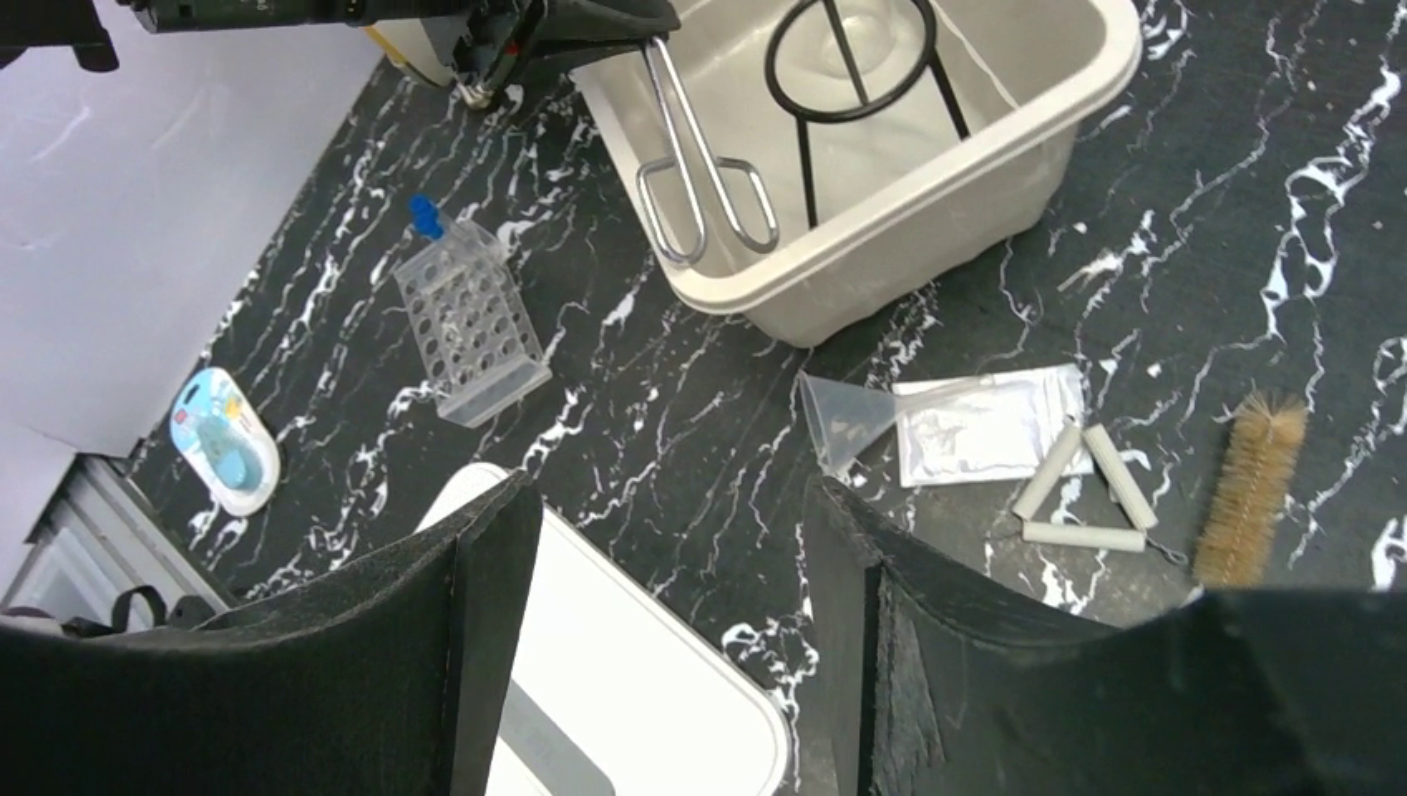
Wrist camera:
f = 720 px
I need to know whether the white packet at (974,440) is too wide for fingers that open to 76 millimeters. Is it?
Nope
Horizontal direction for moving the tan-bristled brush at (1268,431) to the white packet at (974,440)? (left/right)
Left
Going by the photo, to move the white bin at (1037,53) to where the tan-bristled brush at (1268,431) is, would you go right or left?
Right
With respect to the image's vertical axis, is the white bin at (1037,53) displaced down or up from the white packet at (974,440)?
Up
